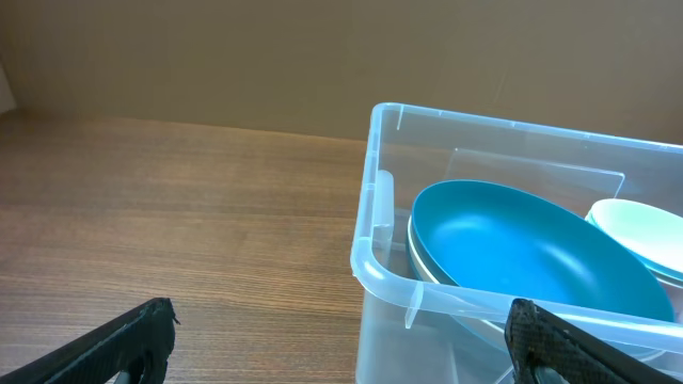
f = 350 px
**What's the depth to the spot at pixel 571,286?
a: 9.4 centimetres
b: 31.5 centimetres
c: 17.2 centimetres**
b

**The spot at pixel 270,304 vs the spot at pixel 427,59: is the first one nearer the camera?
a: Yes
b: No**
a

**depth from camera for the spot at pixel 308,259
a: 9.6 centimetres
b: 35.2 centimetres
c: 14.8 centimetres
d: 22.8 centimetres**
b

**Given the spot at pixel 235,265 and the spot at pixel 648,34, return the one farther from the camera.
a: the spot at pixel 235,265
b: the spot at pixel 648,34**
b

